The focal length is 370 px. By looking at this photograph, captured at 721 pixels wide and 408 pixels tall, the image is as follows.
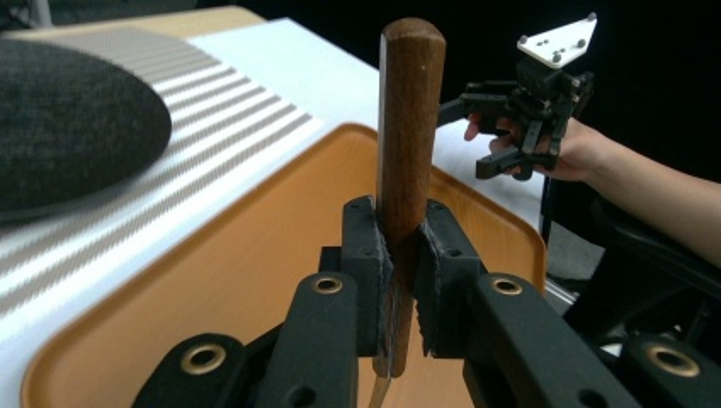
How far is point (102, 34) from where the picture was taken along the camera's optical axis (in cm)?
41.4

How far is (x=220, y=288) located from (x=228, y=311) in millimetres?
19

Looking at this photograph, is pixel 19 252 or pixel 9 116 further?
pixel 9 116

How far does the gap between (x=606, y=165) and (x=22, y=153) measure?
19.86 inches

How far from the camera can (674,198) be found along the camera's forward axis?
367mm

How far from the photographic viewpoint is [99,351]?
0.643 feet

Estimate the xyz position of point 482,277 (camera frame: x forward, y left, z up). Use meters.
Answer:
(0.073, -0.024, -0.015)

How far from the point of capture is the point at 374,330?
3.13 inches

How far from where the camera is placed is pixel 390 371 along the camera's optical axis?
0.112 m

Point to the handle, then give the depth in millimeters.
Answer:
(410, 128), 78 millimeters

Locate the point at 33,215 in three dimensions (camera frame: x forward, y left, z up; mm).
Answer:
(216, 194, -6)

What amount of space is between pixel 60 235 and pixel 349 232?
240mm

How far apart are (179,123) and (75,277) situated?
18.1 centimetres

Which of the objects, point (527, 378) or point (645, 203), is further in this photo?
point (645, 203)

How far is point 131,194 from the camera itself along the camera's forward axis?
276 mm

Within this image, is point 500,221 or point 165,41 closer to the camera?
point 500,221

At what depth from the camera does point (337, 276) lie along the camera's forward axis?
0.239ft

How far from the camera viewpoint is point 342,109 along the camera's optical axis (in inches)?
19.17
